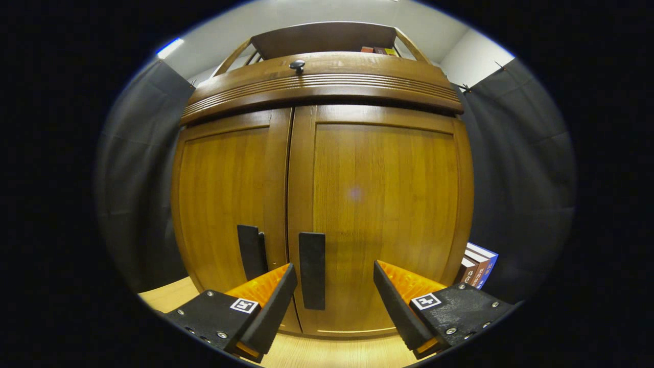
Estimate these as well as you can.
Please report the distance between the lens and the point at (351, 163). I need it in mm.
Approximately 209mm.

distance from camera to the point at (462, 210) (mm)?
Approximately 189mm.

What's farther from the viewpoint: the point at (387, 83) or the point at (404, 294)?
The point at (387, 83).

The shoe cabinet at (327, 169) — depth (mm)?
Approximately 212mm.

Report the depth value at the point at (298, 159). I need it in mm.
Approximately 214mm.

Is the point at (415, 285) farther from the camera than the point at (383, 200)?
No.

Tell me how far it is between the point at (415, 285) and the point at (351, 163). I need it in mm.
Approximately 171mm.

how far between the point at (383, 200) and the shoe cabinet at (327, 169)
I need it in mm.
Approximately 86mm.

